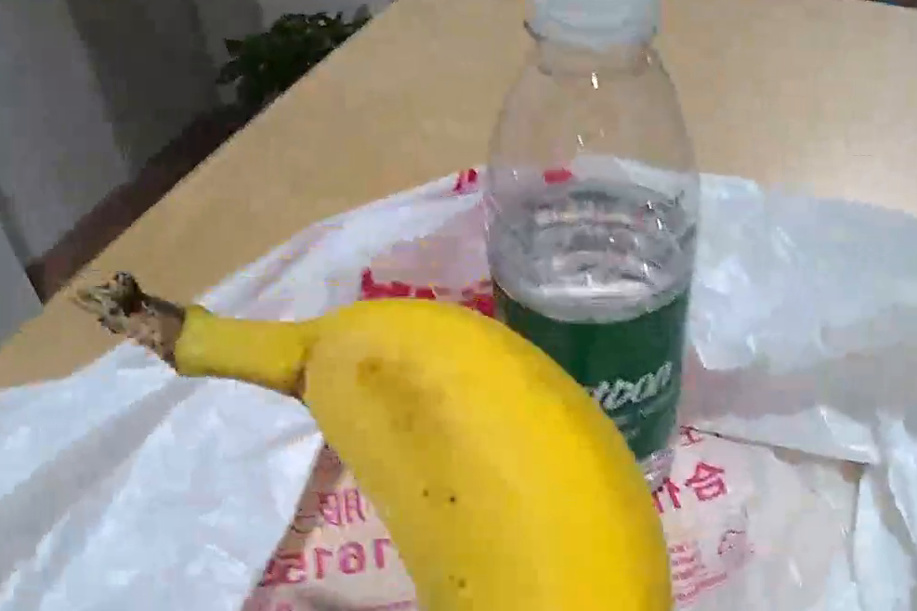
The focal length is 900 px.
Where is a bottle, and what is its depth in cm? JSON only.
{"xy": [589, 164], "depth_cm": 22.1}
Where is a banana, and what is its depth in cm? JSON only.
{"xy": [506, 491], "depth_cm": 11.7}
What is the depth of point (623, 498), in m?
0.122
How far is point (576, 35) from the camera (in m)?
0.204
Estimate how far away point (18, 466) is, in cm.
24.6
